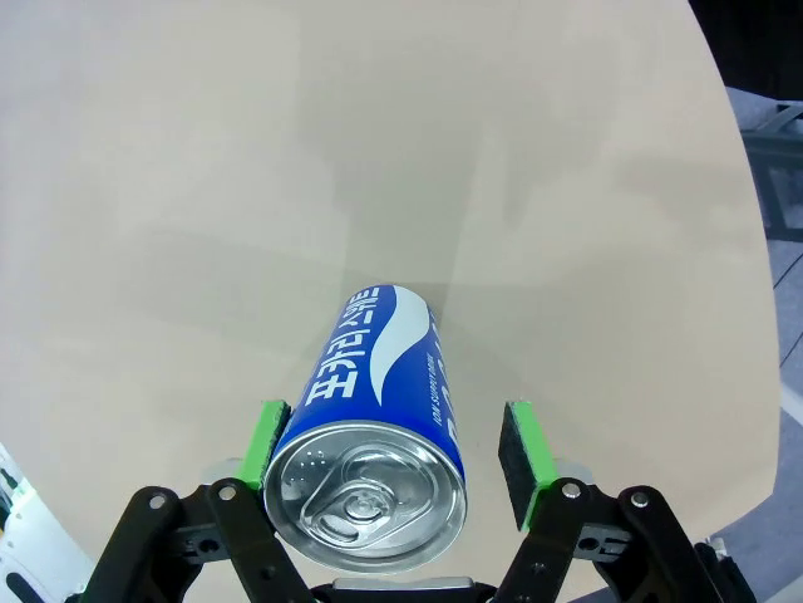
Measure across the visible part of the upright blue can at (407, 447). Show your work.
Real size ~ 4.7 cm
Edge pixels: (303, 397), (465, 476)
Size in the image = sqrt((465 - 303)**2 + (476 - 397)**2) = 180 px
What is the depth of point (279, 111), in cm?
20.2
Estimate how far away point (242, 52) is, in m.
0.193
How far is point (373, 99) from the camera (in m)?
0.200
